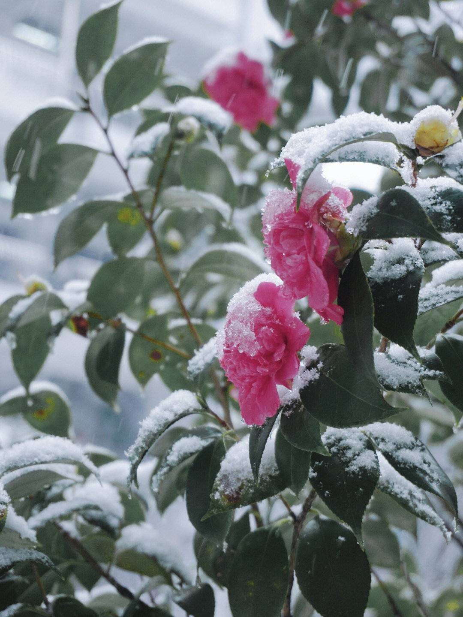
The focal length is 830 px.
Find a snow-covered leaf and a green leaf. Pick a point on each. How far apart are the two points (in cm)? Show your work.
Snow-covered leaf: at (396, 291), depth ≈ 43.8 cm
Green leaf: at (357, 317), depth ≈ 43.0 cm
Offset across the image ≈ 2.6 cm
Depth offset = 43.8 − 43.0 = 0.8 cm
Straight-line distance = √(offset across the image² + depth offset²) = √(2.6² + 0.8²) = 2.7 cm
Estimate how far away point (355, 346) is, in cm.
42.7
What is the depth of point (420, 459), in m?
0.50
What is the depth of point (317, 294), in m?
0.43
